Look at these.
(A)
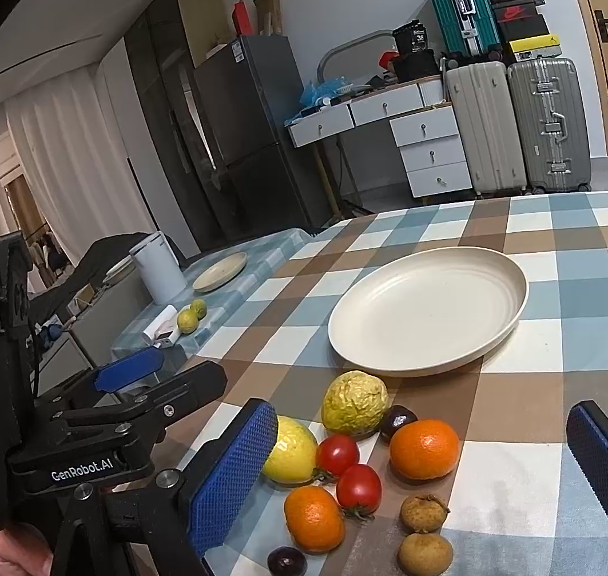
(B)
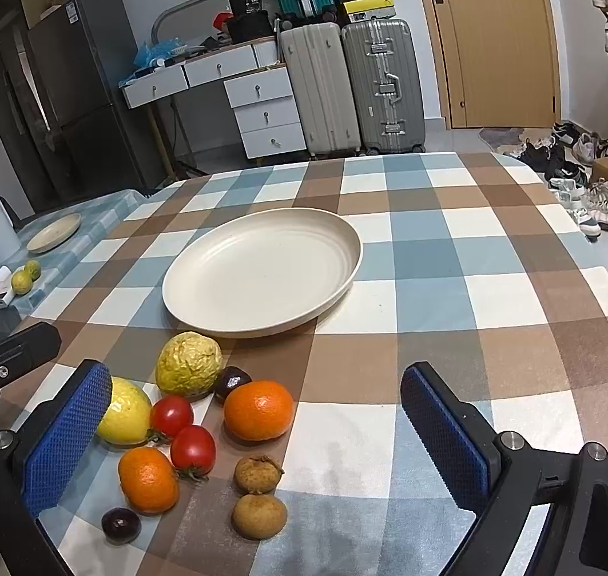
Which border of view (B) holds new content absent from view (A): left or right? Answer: Right.
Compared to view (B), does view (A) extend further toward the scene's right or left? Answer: Left.
